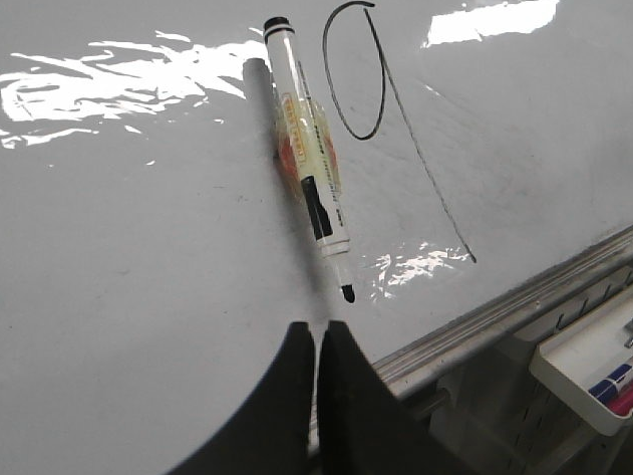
Q: How far apart, point to point, are the point at 10,117 and the white tray at 572,363 (cm)? A rough figure will do. Answer in a sentence.
A: The estimated distance from the white tray at 572,363 to the point at 10,117 is 47 cm.
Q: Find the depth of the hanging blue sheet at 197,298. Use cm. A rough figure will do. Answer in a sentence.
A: This photo doesn't show any hanging blue sheet.
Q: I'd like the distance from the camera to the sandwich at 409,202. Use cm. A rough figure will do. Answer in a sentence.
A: I don't see the sandwich anywhere in the frame.
